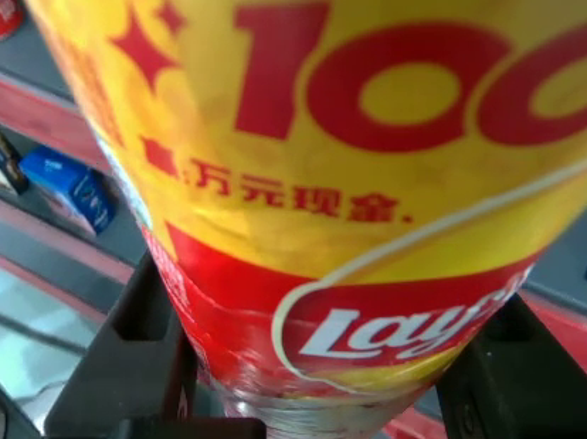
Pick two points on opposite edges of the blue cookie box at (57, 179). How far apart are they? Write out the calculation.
True span ≈ 14.8 cm
Edges: (25, 158), (112, 216)
Apparent span = √((112 - 25)² + (216 - 158)²) = 105 px
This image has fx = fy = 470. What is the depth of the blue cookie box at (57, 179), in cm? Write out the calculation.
Distance = focal length · true span / apparent span = 470 · 14.8 / 105 = 66.2 cm
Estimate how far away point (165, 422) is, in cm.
6.9
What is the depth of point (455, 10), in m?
0.03
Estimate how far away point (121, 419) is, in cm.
7.1
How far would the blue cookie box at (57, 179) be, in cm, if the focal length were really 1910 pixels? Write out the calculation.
Distance = focal length · true span / apparent span = 1910 · 14.8 / 105 = 269.2 cm
